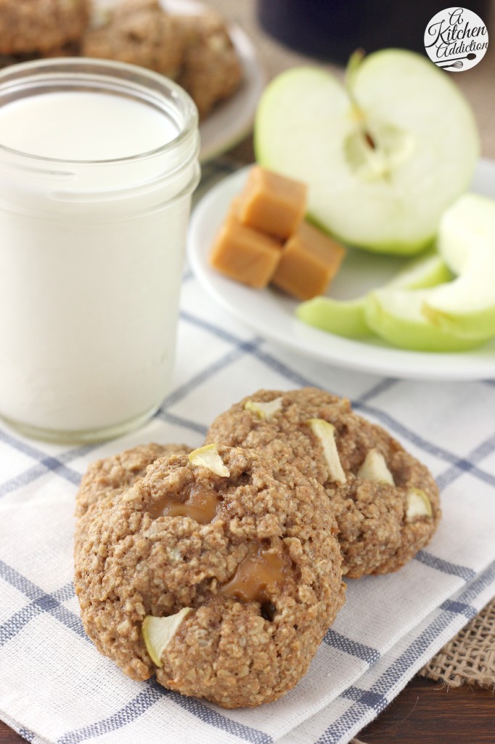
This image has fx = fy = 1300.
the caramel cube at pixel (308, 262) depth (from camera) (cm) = 44.7
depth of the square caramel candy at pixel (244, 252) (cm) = 43.8
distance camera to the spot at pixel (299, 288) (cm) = 45.3
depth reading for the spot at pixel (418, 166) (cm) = 46.9
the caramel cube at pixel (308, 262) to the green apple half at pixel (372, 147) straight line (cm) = 6.5
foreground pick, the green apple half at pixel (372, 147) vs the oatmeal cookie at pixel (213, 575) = oatmeal cookie
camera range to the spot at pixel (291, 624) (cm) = 31.1
